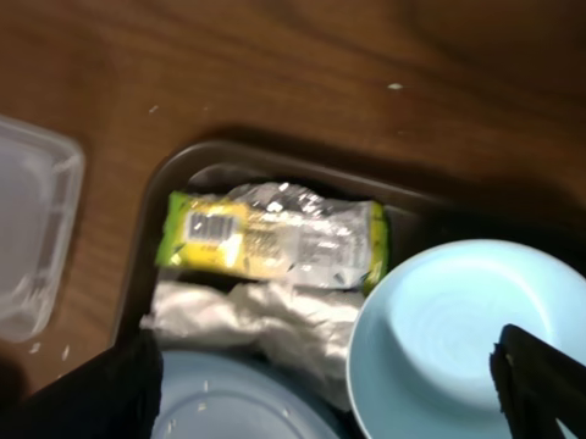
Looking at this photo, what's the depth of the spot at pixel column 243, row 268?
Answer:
The camera is 8.7 inches from the spot at pixel column 243, row 268.
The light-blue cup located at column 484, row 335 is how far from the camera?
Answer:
Roughly 8.3 inches from the viewpoint.
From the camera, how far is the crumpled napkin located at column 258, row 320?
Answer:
It's about 8.6 inches away.
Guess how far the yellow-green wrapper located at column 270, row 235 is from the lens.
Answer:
It's 8.7 inches away.
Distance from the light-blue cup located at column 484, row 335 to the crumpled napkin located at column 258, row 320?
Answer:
Roughly 4.9 inches.
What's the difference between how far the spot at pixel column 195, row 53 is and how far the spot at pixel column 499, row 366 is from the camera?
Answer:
Roughly 6.4 inches.
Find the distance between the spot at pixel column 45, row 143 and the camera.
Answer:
Depth: 11.0 inches.
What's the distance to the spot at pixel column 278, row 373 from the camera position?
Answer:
8.2 inches, roughly.
